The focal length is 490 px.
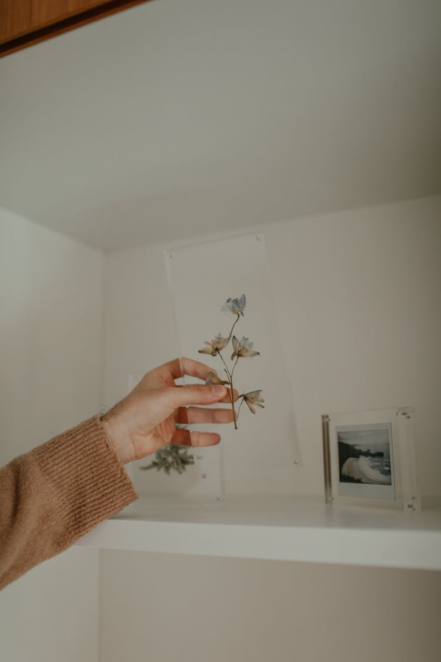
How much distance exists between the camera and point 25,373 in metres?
0.94

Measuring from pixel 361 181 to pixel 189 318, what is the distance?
1.32 feet

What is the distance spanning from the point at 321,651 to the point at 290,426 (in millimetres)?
451

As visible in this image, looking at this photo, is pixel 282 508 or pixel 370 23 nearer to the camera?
pixel 370 23

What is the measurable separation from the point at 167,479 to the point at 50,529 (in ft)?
1.48

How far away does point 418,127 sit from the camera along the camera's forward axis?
2.34 feet

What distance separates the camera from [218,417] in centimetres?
76

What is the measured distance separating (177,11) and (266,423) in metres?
0.54

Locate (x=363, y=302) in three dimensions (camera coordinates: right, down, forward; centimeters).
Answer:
(28, -6, 98)

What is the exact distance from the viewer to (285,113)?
0.68m

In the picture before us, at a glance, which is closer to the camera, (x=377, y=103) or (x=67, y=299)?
(x=377, y=103)

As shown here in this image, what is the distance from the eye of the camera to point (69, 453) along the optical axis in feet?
2.16

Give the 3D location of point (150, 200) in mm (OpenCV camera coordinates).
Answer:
(-134, -247, 935)

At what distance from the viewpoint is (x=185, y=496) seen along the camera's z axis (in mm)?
1009

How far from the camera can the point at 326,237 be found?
102 centimetres

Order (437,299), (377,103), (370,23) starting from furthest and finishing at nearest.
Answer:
1. (437,299)
2. (377,103)
3. (370,23)

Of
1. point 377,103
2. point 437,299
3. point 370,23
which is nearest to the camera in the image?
point 370,23

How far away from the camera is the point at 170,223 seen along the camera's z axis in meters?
1.05

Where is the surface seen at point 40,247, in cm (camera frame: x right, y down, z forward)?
(-37, -17, 102)

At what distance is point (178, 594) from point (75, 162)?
0.86 m

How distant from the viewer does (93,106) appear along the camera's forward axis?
2.16 ft

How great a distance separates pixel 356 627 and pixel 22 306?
2.77 feet

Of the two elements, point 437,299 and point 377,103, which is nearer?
point 377,103
